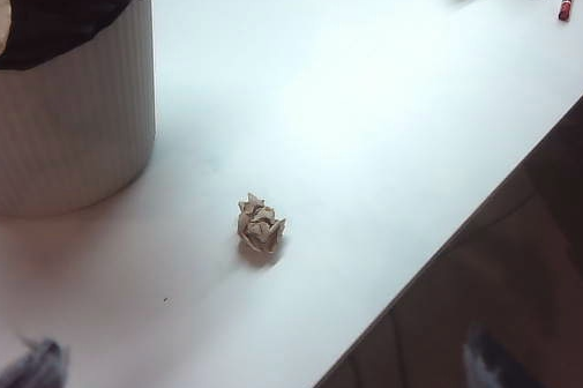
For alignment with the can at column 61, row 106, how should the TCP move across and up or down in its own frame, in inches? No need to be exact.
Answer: Left: 7in, down: 3in
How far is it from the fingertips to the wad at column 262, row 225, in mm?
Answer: Around 377mm
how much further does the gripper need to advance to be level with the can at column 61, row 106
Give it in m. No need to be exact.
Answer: Around 0.28m
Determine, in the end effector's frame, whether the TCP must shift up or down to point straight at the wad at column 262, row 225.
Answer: Down
